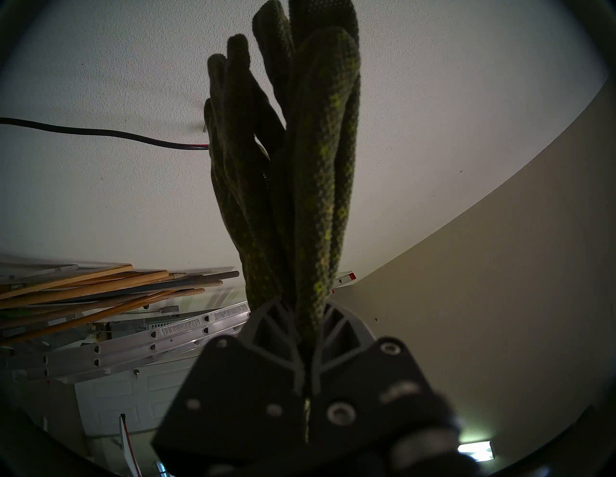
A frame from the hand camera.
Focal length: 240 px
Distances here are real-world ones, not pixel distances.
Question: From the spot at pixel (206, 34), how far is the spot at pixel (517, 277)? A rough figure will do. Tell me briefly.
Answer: About 215 cm.

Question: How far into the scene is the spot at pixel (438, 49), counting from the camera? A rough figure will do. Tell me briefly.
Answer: Maybe 54 cm.

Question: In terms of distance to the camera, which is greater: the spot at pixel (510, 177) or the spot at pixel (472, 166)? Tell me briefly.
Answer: The spot at pixel (510, 177) is the more distant one.

